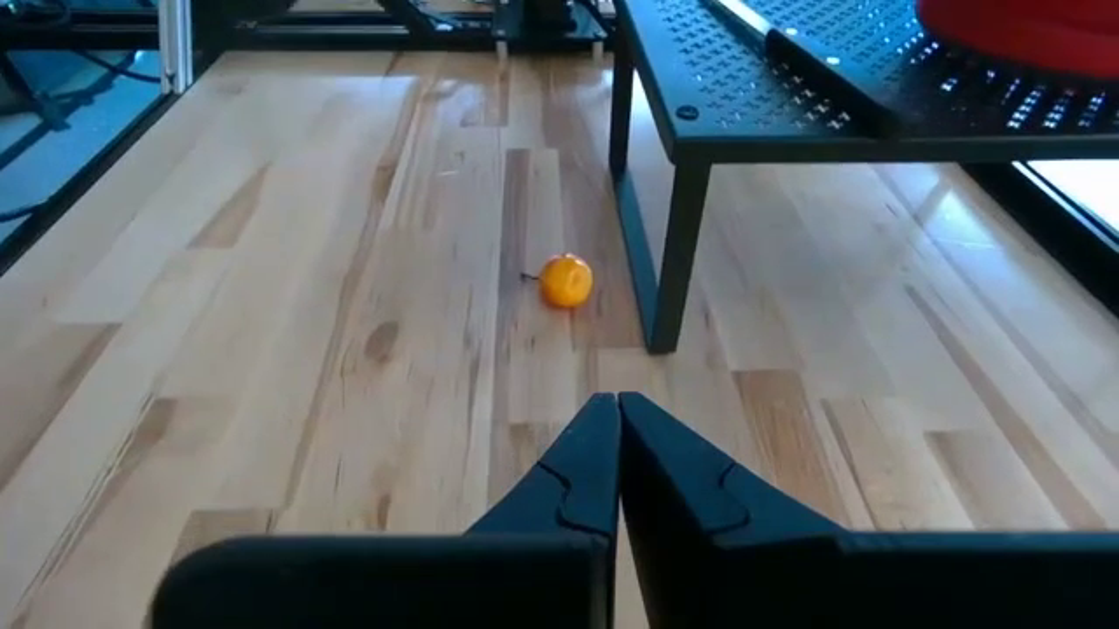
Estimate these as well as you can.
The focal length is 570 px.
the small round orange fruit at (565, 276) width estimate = 1.2 inches.
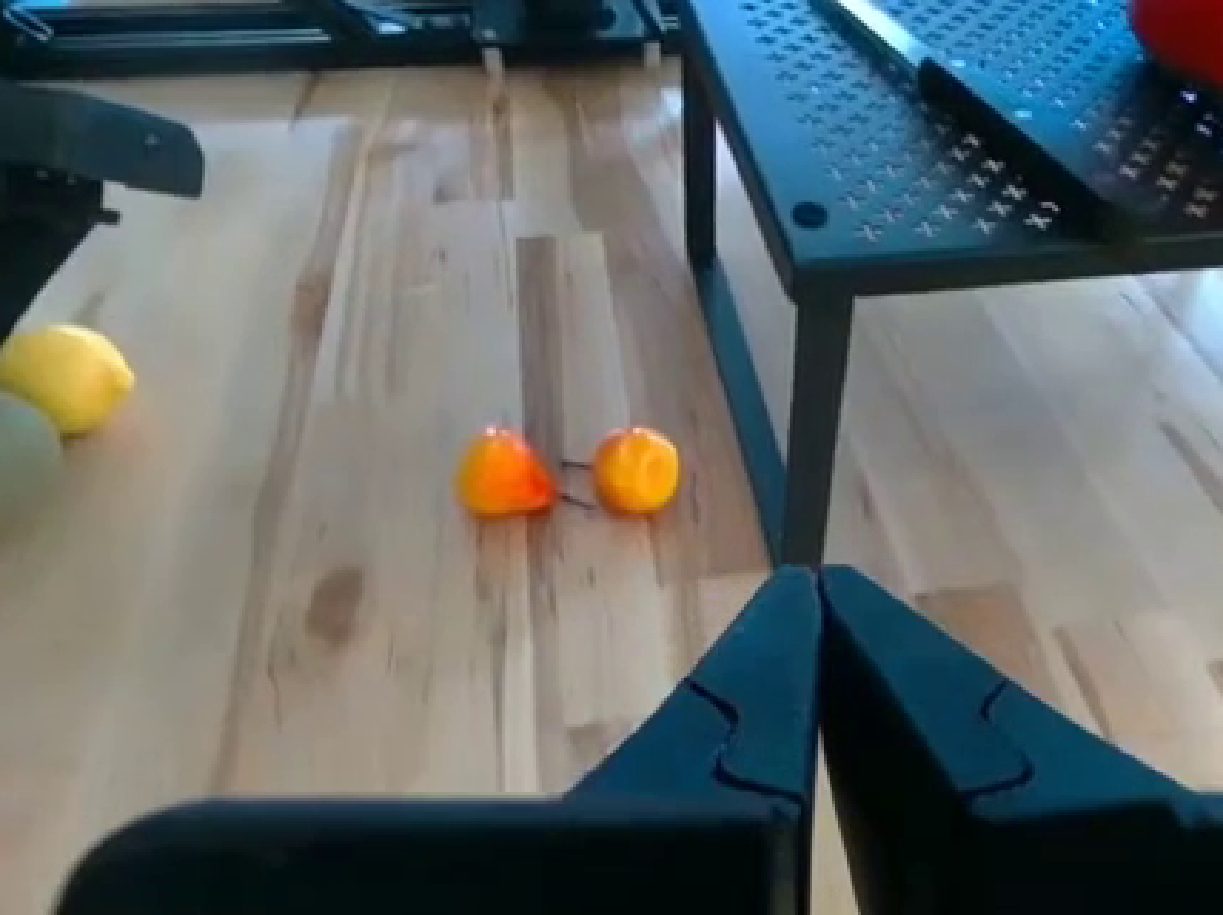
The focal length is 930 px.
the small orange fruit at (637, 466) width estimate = 1.2 inches.
